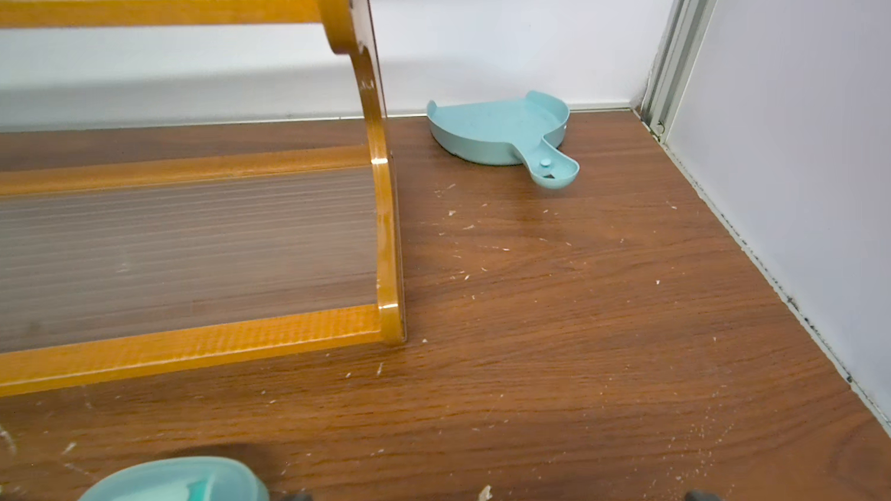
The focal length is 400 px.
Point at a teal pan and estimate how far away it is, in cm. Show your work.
Position in the image: (509, 122)
Edge pixels: (446, 150), (563, 137)
Size in pixels = √((563 − 446)² + (150 − 137)²) = 118 px
Physical size ≈ 11.3 cm
Depth = focal length × physical size ÷ size in pixels = 400 × 11.3 ÷ 118 = 38.3 cm
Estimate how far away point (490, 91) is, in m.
0.46
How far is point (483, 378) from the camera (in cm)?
23.0
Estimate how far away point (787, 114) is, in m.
0.34
